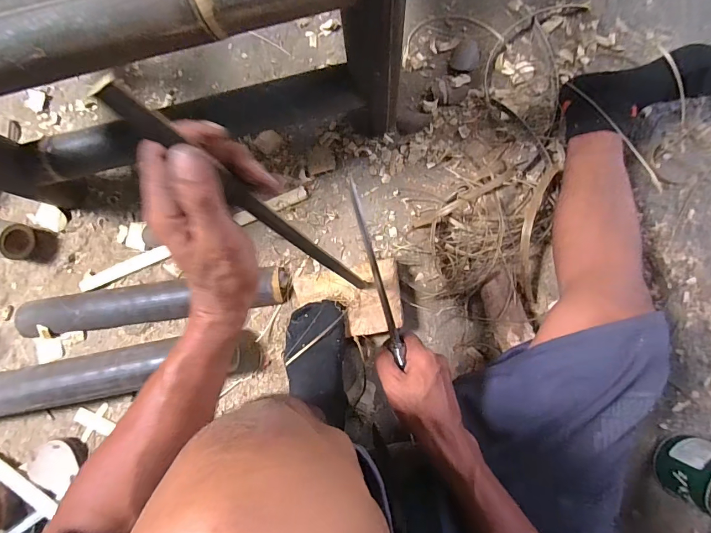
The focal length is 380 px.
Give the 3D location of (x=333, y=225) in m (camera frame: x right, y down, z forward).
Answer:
(-0.040, -0.073, 0.674)

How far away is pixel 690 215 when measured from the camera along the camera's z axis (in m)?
0.633

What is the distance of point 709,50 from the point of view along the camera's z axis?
53.3cm

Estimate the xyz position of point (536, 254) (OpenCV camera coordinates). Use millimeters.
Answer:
(310, -21, 653)

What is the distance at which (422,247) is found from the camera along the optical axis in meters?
0.660

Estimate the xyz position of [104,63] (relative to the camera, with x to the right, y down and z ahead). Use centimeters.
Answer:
(-24.7, -19.9, 37.3)

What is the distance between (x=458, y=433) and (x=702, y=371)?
0.499m

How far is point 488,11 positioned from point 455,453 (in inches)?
29.11

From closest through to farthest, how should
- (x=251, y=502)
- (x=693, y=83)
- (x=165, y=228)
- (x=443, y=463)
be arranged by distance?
(x=251, y=502) → (x=165, y=228) → (x=443, y=463) → (x=693, y=83)

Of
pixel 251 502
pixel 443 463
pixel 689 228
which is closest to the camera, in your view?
pixel 251 502

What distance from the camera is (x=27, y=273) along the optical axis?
70.1 centimetres

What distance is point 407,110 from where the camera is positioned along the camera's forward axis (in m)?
0.683

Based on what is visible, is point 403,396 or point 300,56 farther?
point 300,56

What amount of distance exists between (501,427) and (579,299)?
0.596 ft

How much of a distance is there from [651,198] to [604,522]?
20.41 inches

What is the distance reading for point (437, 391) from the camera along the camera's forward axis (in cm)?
40.5

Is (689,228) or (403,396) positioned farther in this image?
(689,228)

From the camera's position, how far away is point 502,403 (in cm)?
44.4

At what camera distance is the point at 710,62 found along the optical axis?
21.14 inches

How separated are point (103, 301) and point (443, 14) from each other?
0.793 m

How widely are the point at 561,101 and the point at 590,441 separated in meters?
0.540

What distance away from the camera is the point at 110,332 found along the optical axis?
0.666 m
